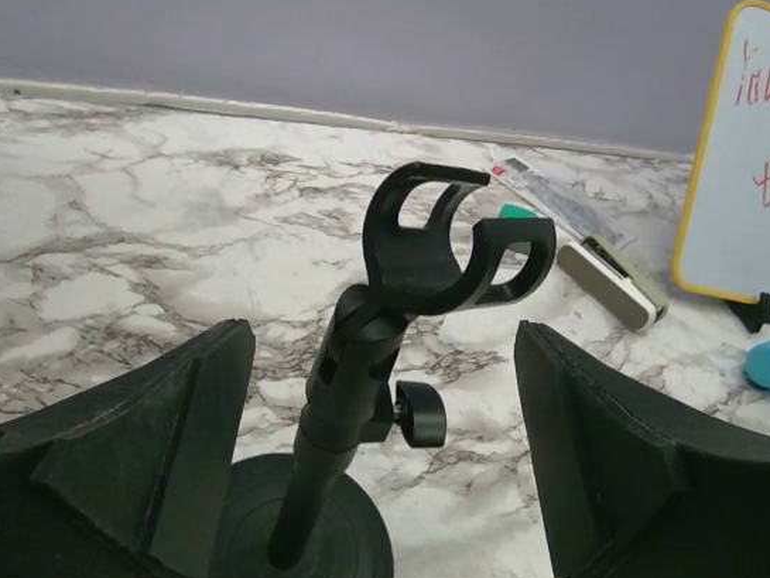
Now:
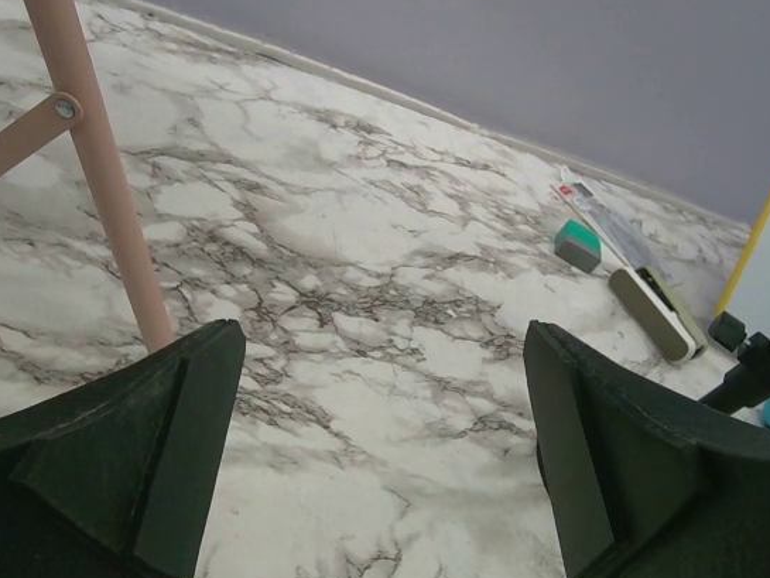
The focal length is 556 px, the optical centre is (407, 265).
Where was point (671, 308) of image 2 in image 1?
[624, 274]
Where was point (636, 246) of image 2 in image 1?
[581, 212]
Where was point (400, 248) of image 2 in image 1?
[325, 285]
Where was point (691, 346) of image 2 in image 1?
[651, 311]
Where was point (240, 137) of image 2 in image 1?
[131, 208]
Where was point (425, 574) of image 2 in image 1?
out of view
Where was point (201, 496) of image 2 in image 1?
on the gripper
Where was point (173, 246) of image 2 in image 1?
[66, 357]
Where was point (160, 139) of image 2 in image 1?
[38, 235]
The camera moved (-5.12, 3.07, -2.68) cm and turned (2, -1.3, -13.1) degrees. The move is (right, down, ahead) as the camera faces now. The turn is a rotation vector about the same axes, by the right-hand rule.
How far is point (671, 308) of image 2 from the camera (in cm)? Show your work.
In image 1: (624, 274)
Lens distortion: small
Corrected for the turn = (624, 274) rotated by (-2, 1.3, 13.1) degrees = (629, 344)
Shift in x = 629 − 671 = -42 px
Pixels from centre = 629 − 407 = 222 px
Depth = (focal length × move right − pixels from centre × move ahead) / shift = (556 × (-5.12) − 222 × (-2.68)) / (-42) = (-2846.72 − (-594.96)) / (-42) = -2251.76 / (-42) = 53.6 cm
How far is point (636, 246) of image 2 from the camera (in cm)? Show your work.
In image 1: (581, 212)
Lens distortion: small
Corrected for the turn = (581, 212) rotated by (-2, 1.3, 13.1) degrees = (600, 273)
Shift in x = 600 − 636 = -36 px
Pixels from centre = 600 − 407 = 193 px
Depth = (focal length × move right − pixels from centre × move ahead) / shift = (556 × (-5.12) − 193 × (-2.68)) / (-36) = (-2846.72 − (-517.24)) / (-36) = -2329.48 / (-36) = 64.7 cm
